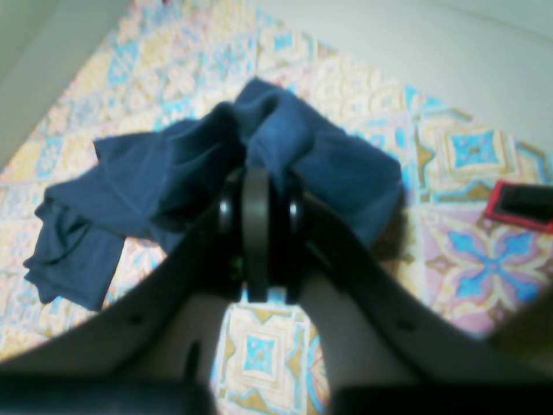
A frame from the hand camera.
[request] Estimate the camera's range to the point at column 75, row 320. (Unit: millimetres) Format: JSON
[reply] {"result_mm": 412}
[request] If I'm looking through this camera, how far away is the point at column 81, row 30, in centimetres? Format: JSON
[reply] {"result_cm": 62.6}
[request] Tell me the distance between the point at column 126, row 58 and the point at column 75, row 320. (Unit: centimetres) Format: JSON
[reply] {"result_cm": 46.1}
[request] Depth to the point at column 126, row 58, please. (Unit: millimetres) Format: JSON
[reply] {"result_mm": 582}
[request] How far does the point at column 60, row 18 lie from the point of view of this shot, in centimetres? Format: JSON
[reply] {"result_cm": 59.5}
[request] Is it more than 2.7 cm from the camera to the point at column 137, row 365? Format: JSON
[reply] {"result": true}
